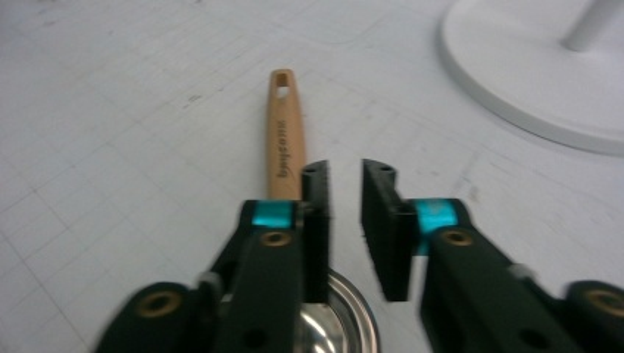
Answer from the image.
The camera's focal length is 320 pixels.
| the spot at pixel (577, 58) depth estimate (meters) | 0.245 |
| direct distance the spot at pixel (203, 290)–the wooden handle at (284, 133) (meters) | 0.135 |
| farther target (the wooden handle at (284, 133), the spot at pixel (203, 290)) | wooden handle at (284, 133) |
